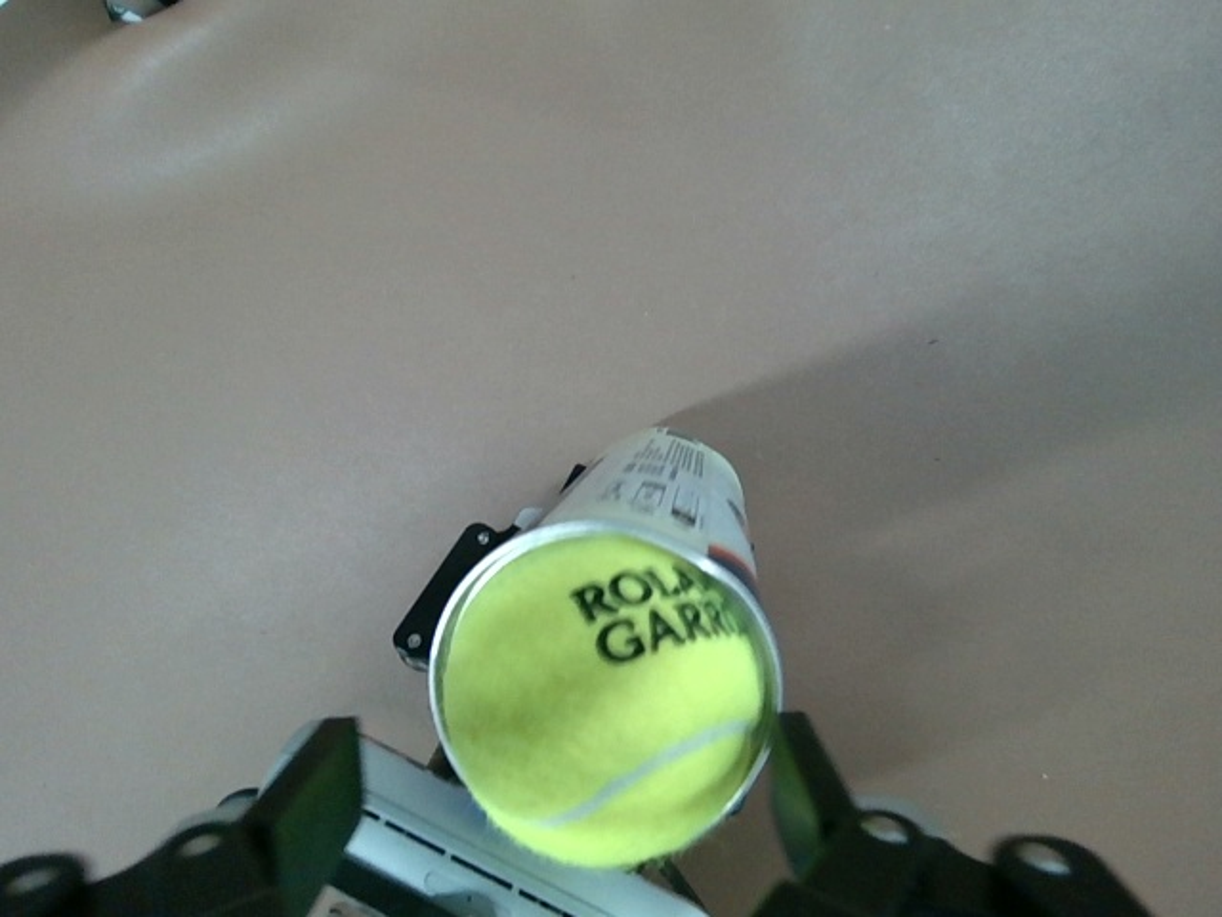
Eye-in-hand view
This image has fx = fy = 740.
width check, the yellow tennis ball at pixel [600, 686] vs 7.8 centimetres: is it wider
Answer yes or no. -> No.
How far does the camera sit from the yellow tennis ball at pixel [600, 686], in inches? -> The camera is 5.3 inches from the yellow tennis ball at pixel [600, 686].
